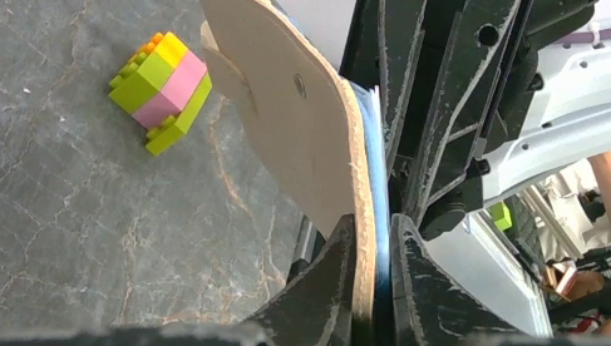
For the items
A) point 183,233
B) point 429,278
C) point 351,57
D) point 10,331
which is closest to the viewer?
point 429,278

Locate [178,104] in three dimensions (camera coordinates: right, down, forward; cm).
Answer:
(-8.4, -4.7, 38.2)

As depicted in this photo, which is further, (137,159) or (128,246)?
(137,159)

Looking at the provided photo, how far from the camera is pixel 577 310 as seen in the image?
10.129ft

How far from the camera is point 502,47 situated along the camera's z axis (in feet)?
0.671

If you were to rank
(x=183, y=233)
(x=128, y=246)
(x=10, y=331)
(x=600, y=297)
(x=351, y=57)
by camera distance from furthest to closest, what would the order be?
(x=600, y=297) → (x=183, y=233) → (x=128, y=246) → (x=10, y=331) → (x=351, y=57)

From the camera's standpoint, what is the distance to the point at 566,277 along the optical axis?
10.463 ft

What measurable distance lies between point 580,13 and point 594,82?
0.264 ft

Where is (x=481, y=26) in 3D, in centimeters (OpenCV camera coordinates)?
(6.6, -5.5, 19.6)

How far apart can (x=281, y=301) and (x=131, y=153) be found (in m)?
0.303

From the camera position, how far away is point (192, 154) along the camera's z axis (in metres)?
0.417

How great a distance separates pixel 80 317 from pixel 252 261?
139 millimetres

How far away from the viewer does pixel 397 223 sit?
131 millimetres

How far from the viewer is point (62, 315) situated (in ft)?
0.937

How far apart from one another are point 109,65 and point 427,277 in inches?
13.83

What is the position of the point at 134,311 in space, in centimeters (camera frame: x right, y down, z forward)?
(-9.2, 7.6, 31.7)

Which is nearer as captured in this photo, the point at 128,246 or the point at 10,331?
the point at 10,331

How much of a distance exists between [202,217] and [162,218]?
35 millimetres

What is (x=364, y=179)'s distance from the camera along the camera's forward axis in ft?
0.394

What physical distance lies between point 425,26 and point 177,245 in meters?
0.222

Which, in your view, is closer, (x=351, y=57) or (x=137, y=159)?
(x=351, y=57)

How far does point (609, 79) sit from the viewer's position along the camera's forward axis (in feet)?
1.176

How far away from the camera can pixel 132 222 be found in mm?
345
